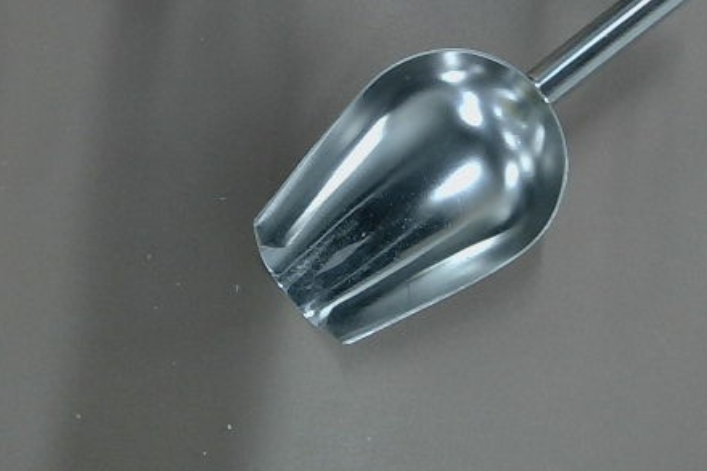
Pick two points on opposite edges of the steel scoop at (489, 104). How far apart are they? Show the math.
Real size ≈ 7.9 cm
Endpoints: (446, 50), (562, 195)
Apparent size = sqrt((562 - 446)^2 + (195 - 50)^2) = 186 px
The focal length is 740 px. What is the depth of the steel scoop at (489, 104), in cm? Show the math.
Depth = focal length * real size / apparent size = 740 * 7.9 / 186 = 31.4 cm
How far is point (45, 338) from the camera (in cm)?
34.6
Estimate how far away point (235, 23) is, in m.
0.358
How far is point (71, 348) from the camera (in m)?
0.345
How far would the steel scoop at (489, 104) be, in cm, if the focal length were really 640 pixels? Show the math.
Depth = focal length * real size / apparent size = 640 * 7.9 / 186 = 27.2 cm
